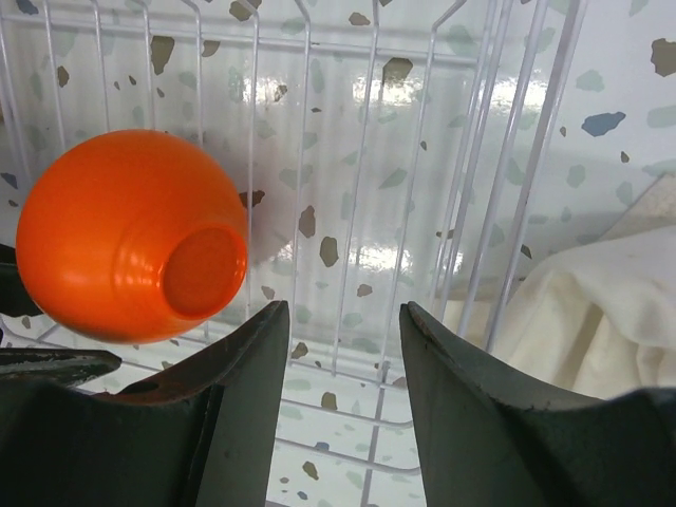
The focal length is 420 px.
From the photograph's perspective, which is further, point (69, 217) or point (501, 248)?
point (501, 248)

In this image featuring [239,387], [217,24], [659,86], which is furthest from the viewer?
[217,24]

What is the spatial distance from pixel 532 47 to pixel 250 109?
0.514 feet

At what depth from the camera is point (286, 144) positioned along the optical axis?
0.249 meters

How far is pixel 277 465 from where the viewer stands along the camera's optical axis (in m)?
0.342

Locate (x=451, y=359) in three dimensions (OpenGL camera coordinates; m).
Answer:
(0.023, -0.022, -0.091)

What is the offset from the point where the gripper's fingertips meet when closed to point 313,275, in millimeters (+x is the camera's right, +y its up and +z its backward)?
(-21, 8, -127)

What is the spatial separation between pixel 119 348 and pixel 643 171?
37.6 centimetres

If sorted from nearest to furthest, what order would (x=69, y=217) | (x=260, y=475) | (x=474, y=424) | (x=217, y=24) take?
(x=474, y=424) → (x=260, y=475) → (x=69, y=217) → (x=217, y=24)

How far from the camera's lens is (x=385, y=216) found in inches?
9.94

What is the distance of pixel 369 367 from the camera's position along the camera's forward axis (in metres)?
0.292

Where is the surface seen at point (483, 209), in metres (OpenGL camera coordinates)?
(0.079, 0.029, -0.240)

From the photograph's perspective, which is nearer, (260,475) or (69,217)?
(260,475)

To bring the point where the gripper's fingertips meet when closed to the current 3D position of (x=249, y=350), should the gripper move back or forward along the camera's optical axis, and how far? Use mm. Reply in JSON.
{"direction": "back", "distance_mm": 52}

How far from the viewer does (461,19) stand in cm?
21.0

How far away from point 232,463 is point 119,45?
10.42 inches

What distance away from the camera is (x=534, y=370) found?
0.657 ft

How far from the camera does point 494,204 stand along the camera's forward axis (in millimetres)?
237

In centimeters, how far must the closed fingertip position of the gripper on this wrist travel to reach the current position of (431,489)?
6.6

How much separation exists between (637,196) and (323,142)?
17.5cm

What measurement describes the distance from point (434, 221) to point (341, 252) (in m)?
0.061

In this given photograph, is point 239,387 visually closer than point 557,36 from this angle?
Yes

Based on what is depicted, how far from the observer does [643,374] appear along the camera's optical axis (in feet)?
0.591

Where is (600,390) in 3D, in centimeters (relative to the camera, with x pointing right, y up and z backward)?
(12.0, -6.2, -19.5)

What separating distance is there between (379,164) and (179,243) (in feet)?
0.403

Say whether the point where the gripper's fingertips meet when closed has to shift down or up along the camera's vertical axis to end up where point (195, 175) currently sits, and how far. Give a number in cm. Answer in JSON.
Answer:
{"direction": "up", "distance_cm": 5.6}

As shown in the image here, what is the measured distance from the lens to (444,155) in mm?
234
